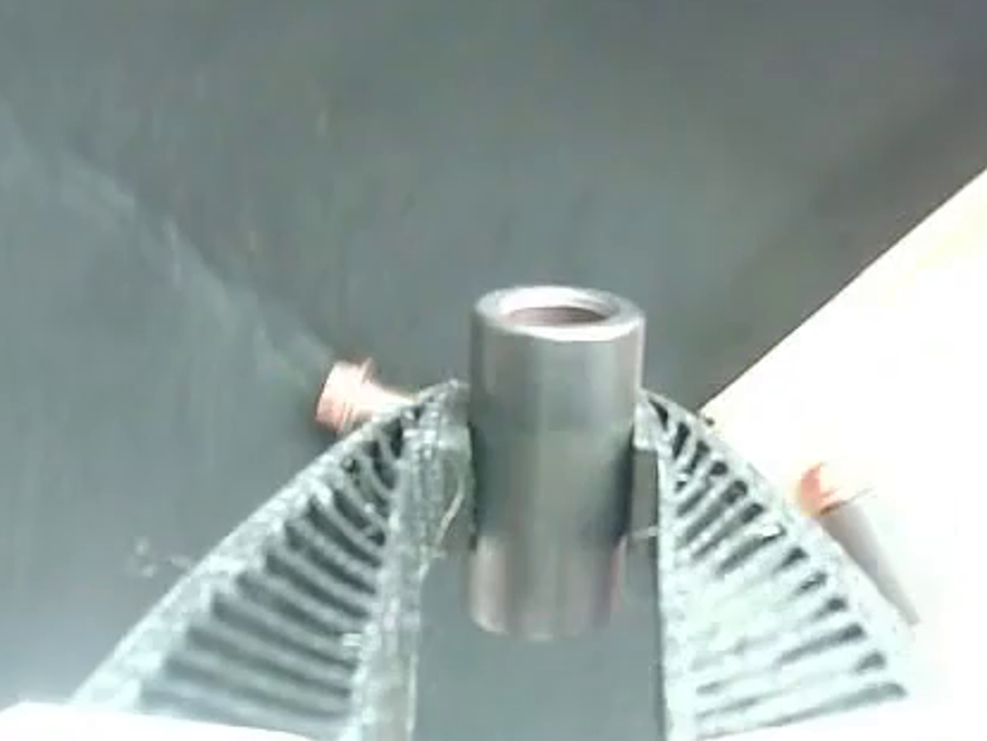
Prompt: Next: overall length of the dark metal sleeve located at <554, 511>. (in mm)
Response: Approx. 41 millimetres.

Prompt: Edge to edge, how wide is the dark metal sleeve located at <554, 511>, in mm?
Response: Approx. 18 millimetres.

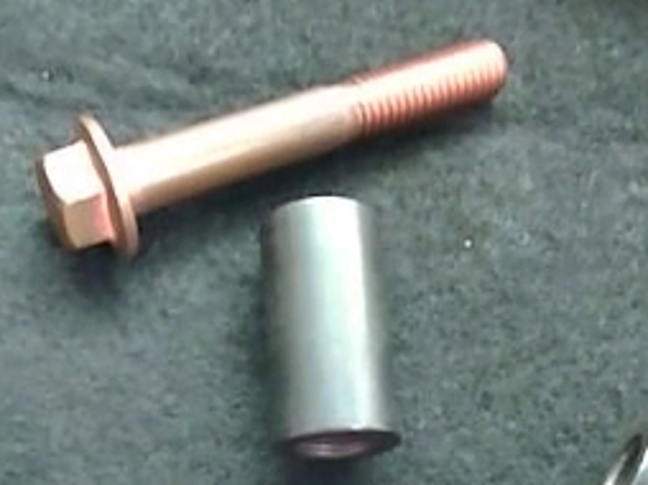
Prompt: Next: overall length of the dark sleeve located at <330, 325>. (in mm)
Response: Approx. 36 millimetres.

Prompt: Edge to edge, how wide is the dark sleeve located at <330, 325>, in mm?
Response: Approx. 16 millimetres.

